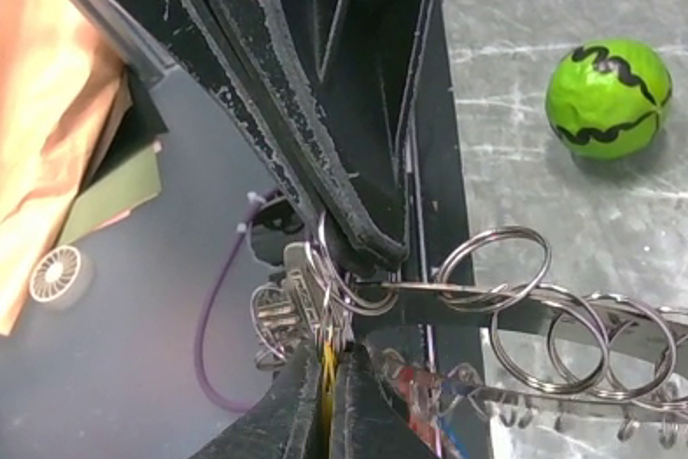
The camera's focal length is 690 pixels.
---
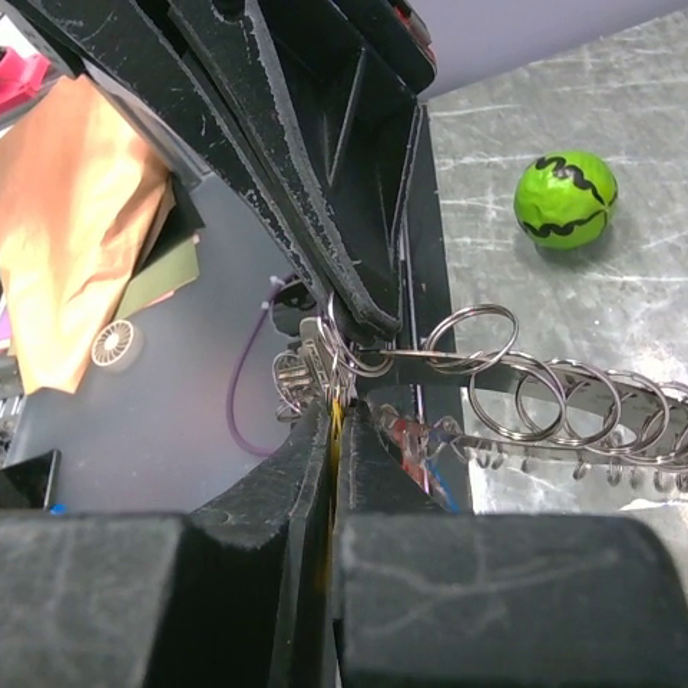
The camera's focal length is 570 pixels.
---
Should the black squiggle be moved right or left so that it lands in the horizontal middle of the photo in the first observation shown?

Left.

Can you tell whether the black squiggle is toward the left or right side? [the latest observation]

Right.

